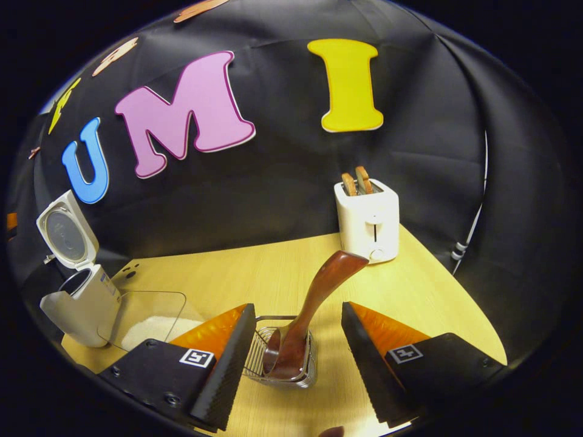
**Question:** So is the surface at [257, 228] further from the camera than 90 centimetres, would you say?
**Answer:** no

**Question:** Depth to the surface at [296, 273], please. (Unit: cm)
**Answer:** Close to 43.0 centimetres.

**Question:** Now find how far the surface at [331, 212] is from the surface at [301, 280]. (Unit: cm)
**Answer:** 25.0 centimetres or so.

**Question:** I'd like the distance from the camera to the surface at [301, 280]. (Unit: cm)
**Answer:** About 40.2 centimetres from the camera.

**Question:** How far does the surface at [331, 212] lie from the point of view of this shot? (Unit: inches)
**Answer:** The surface at [331, 212] sits about 21.9 inches away.

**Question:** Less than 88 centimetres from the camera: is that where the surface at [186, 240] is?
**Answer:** yes

